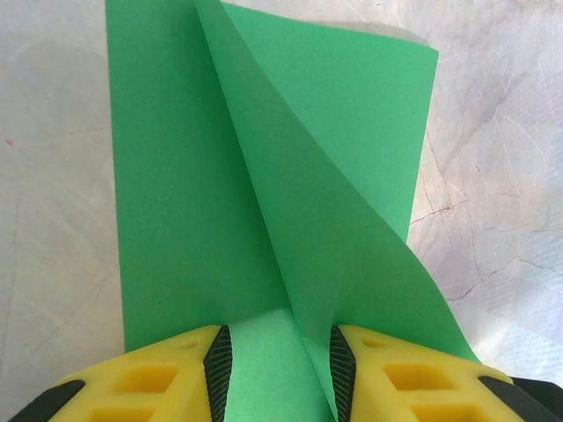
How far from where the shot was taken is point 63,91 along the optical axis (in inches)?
2.42

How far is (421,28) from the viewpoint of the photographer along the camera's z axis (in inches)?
4.19

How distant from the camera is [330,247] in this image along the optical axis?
105 mm

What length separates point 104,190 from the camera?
0.226ft

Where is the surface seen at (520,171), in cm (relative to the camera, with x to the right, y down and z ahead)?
(11.8, -2.0, 16.6)

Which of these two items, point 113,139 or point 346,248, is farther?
point 346,248

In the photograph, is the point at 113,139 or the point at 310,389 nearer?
the point at 113,139

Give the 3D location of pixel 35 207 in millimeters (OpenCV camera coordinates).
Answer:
(-45, -1, 63)

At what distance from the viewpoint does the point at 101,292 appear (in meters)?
0.073

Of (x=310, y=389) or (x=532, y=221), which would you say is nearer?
(x=310, y=389)

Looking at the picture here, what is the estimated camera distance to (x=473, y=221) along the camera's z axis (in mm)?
152

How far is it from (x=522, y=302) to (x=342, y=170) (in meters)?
0.181

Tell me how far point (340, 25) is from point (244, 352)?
93mm

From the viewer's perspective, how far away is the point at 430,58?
0.362ft

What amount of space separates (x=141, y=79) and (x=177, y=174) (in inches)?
0.80

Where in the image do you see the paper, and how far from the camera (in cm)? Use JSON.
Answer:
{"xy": [177, 194], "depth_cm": 7.7}

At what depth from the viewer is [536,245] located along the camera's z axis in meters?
0.199

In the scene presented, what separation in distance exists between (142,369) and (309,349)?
0.058 meters
